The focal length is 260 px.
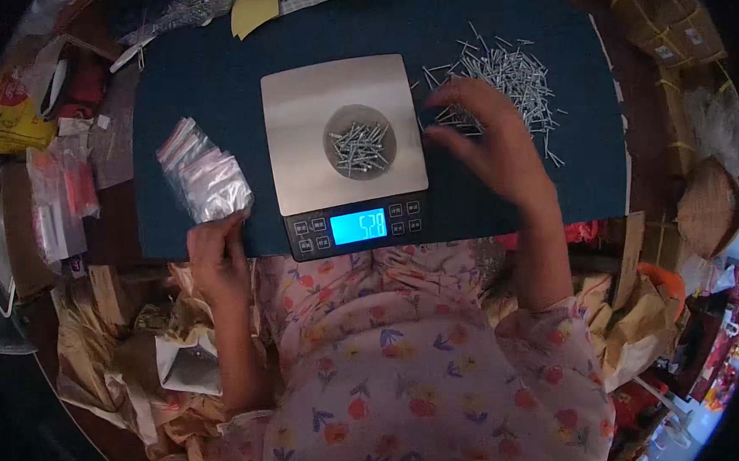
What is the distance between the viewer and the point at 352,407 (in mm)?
210

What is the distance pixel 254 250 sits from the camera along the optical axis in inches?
12.13

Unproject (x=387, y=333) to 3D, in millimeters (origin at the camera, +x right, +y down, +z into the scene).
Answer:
(21, 122, 295)

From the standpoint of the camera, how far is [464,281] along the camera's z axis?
377 mm

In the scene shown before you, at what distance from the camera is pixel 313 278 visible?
375 mm

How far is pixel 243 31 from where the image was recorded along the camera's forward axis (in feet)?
0.78

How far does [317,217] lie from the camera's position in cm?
28.2

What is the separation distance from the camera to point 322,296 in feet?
1.22

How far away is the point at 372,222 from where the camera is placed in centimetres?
29.4

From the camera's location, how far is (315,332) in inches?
13.38

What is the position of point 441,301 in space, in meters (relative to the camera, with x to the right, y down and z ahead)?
(0.102, 0.101, 0.353)

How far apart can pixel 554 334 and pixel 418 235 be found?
0.20 metres

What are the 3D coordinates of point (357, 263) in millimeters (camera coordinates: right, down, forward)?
(-19, 52, 419)
